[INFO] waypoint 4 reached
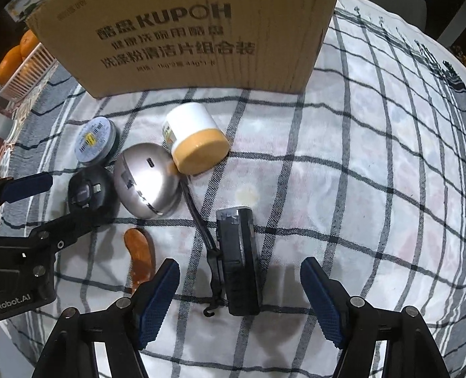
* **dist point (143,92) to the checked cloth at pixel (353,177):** 22 cm
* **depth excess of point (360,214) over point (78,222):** 3 cm
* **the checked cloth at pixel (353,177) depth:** 15 cm
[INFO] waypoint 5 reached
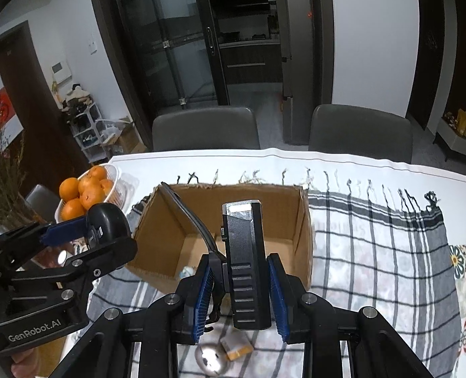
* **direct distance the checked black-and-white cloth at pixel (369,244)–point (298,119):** 144 cm
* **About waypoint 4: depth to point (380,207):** 14 cm
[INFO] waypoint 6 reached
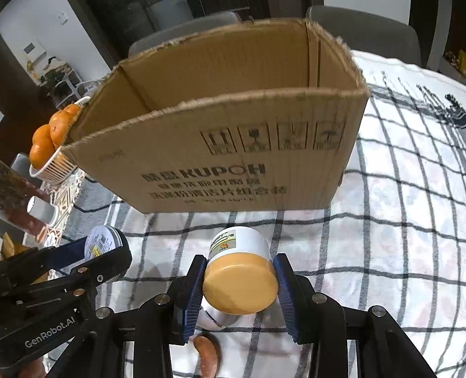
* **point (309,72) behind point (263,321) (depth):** 4 cm
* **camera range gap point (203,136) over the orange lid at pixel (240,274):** 3 cm
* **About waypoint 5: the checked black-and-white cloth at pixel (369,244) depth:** 34 cm
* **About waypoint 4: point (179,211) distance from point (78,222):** 8 cm
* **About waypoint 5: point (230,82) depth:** 304 cm
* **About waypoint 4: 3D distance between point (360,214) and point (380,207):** 2 cm
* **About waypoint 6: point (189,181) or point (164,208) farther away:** point (164,208)
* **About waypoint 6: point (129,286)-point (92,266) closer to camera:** point (92,266)
